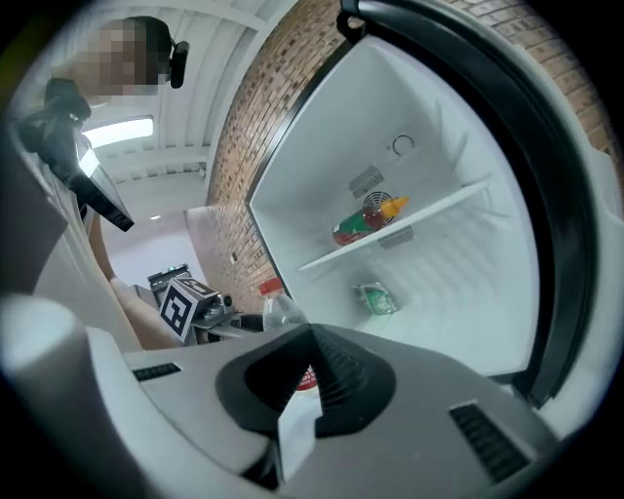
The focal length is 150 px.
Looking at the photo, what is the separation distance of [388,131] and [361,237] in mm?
231

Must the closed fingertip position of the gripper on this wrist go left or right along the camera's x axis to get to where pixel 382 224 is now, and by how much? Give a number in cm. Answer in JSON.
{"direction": "right", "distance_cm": 14.3}

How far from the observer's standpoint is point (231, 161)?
41.49 inches

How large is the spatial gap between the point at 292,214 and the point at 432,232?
0.335m

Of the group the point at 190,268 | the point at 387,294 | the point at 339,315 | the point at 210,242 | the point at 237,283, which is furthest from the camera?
the point at 190,268

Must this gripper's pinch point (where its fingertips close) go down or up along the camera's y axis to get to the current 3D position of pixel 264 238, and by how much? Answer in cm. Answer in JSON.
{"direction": "up", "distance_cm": 7.6}

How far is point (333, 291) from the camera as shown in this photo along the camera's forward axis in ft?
1.250

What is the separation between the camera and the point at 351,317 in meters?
0.381

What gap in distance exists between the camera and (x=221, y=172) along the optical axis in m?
1.252

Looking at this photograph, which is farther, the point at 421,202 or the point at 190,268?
the point at 190,268

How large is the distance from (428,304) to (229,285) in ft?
8.195

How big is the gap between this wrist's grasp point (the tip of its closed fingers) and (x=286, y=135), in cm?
23.5

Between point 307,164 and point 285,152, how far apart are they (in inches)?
2.63

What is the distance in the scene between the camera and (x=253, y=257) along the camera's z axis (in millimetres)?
1224

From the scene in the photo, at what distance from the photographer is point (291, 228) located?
1.221ft

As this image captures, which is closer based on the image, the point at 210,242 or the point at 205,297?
the point at 205,297

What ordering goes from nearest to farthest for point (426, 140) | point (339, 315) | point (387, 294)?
point (426, 140)
point (387, 294)
point (339, 315)

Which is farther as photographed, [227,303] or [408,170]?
[408,170]

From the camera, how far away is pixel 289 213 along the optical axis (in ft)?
1.256

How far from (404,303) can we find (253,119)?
122.2 centimetres

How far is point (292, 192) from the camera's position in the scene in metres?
0.358

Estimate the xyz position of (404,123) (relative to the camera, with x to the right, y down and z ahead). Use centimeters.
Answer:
(18.6, -24.8, 21.0)

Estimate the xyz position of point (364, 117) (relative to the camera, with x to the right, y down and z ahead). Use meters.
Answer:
(0.090, -0.219, 0.191)

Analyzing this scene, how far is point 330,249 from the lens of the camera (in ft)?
1.391

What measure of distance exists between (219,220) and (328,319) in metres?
1.784

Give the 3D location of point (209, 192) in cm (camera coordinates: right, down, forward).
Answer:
(-136.9, -75.5, 170.2)

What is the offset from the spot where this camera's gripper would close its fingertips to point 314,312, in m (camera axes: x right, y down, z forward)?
(0.017, 0.100, 0.227)
